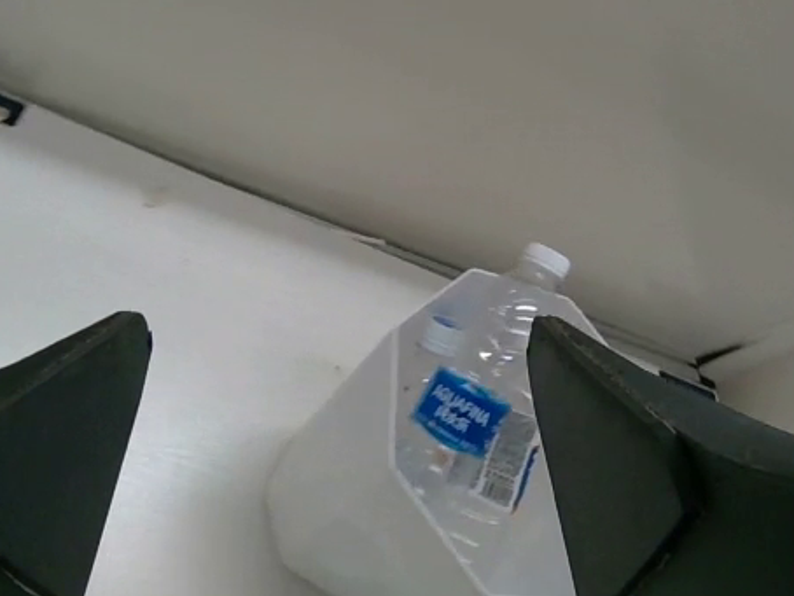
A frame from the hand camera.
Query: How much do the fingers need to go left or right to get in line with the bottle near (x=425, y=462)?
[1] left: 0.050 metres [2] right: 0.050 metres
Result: 2
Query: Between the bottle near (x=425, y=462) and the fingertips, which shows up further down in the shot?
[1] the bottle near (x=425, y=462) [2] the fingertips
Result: 1
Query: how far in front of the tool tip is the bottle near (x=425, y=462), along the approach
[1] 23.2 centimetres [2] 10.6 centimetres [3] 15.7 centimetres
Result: 2
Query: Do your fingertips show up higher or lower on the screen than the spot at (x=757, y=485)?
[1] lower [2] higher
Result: 2
